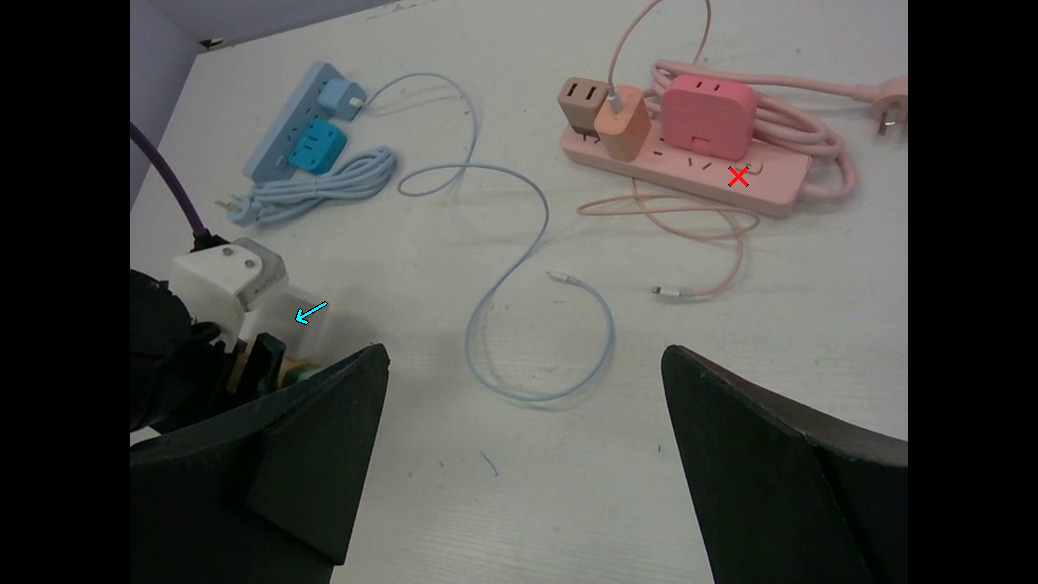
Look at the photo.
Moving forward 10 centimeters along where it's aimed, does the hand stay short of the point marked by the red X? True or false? true
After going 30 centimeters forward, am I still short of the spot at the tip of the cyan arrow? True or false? false
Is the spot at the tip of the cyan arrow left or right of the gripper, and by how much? left 20.7 centimeters
